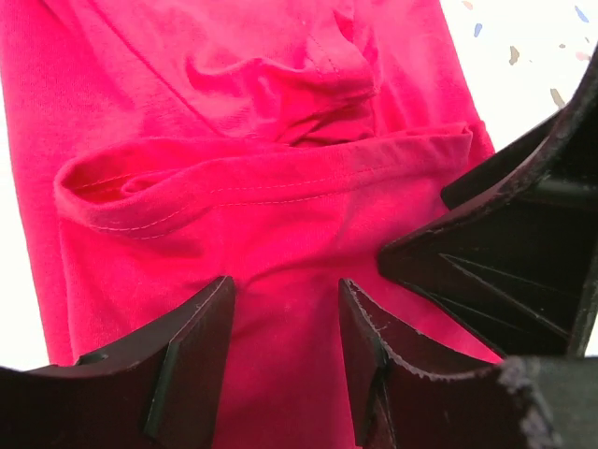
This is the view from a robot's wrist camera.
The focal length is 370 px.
1. Fingertips: closer than 4 cm to the red fabric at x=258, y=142?
no
